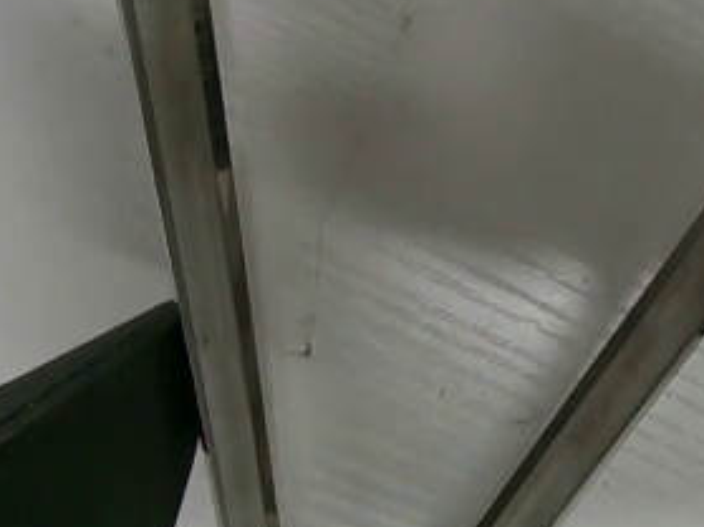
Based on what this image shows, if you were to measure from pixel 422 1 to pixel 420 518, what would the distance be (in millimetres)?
94

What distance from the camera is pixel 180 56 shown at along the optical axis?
0.147 metres

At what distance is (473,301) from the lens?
0.157 m

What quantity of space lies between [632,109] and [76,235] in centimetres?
9.0

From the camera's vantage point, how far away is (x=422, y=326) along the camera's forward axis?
161mm

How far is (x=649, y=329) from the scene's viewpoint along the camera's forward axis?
15.2 centimetres

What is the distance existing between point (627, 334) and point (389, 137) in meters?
0.048

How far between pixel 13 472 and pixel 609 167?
85 millimetres

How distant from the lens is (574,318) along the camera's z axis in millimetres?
154

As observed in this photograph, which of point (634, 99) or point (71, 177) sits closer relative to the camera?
point (634, 99)

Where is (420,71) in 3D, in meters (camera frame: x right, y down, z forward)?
(0.010, -0.027, 0.140)

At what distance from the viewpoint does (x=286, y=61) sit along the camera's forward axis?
0.144 metres

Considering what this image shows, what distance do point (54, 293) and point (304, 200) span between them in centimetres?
4.7

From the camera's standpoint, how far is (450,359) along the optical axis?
0.536 feet

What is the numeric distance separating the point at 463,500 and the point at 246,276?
0.055 m

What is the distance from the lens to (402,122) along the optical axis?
14.5 cm

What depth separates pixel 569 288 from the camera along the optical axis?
0.152 meters

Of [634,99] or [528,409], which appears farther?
[528,409]

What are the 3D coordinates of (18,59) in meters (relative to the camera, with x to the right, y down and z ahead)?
(-0.048, -0.030, 0.154)

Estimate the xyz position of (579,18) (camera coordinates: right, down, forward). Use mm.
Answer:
(31, -33, 131)
